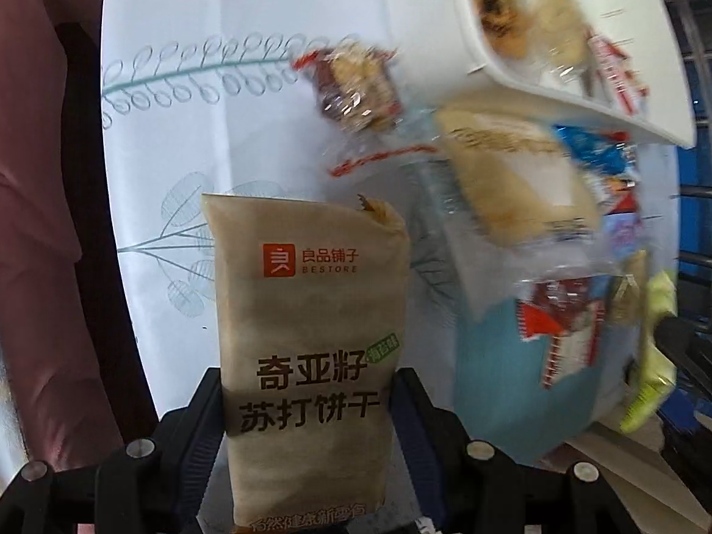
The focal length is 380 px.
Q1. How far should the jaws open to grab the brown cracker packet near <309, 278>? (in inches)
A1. 2.2 in

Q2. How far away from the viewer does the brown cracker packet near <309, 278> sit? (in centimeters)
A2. 10.5 cm

